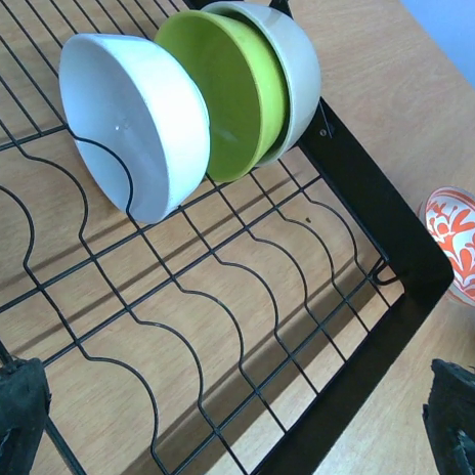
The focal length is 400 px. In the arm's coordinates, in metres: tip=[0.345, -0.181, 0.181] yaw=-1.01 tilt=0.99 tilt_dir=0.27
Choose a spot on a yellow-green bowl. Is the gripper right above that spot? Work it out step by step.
Yellow-green bowl: at (228, 58)
Where the gripper would land: (115, 420)
Gap right in the image ~ 0.031 m
Gap up in the image ~ 0.231 m
Image right, in the arm's axes = (cos(yaw), sin(yaw)) = (cos(-1.01), sin(-1.01)) = (0.532, -0.847)
Image up, in the arm's axes = (-sin(yaw), cos(yaw)) = (0.847, 0.532)
Move = gap right * image right + gap up * image up = 0.031 * (0.532, -0.847) + 0.231 * (0.847, 0.532) = (0.212, 0.097) m
New position = tip + move = (0.345, -0.181) + (0.212, 0.097) = (0.557, -0.084) m
Length of the move = sqrt(0.212**2 + 0.097**2) = 0.233 m
Lined up (within 0.02 m)? 0.233 >= 0.02, so no
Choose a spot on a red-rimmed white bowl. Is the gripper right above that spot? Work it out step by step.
Red-rimmed white bowl: at (470, 234)
Where the gripper would land: (115, 420)
Gap right in the image ~ 0.311 m
Gap up in the image ~ 0.176 m
Image right, in the arm's axes = (cos(yaw), sin(yaw)) = (cos(-1.01), sin(-1.01)) = (0.532, -0.847)
Image up, in the arm's axes = (-sin(yaw), cos(yaw)) = (0.847, 0.532)
Move = gap right * image right + gap up * image up = 0.311 * (0.532, -0.847) + 0.176 * (0.847, 0.532) = (0.315, -0.170) m
New position = tip + move = (0.345, -0.181) + (0.315, -0.170) = (0.660, -0.351) m
Length of the move = sqrt(0.315**2 + (-0.170)**2) = 0.358 m
Lined up (within 0.02 m)? 0.358 >= 0.02, so no
